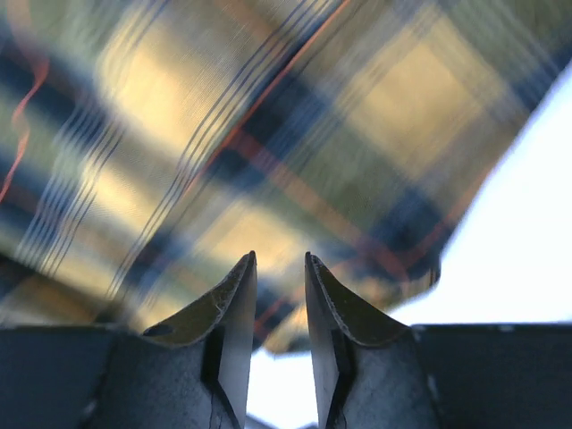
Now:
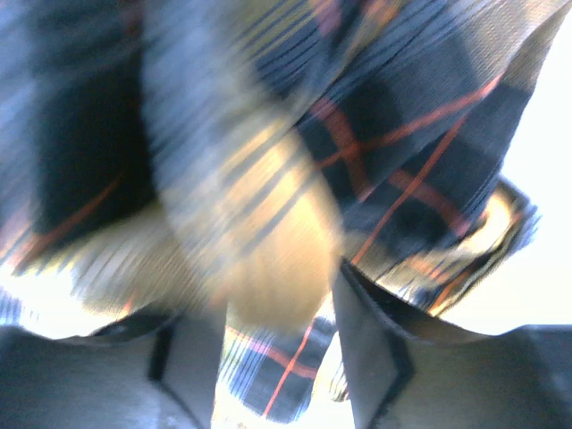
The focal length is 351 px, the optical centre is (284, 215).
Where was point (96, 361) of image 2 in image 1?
on the gripper
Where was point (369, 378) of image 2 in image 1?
on the gripper
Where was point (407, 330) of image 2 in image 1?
on the gripper
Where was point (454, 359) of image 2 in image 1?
on the gripper
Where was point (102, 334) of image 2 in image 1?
on the gripper
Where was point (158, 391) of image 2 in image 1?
on the gripper
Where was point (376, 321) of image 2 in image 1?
on the gripper
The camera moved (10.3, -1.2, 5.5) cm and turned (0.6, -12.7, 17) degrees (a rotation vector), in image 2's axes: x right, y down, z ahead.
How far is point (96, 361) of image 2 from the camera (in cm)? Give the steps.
Same point in image 1: it moves with the camera, so can't triangulate
Depth ~ 4.5 cm
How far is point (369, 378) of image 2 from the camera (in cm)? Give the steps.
Same point in image 1: it moves with the camera, so can't triangulate
Depth ~ 8.3 cm
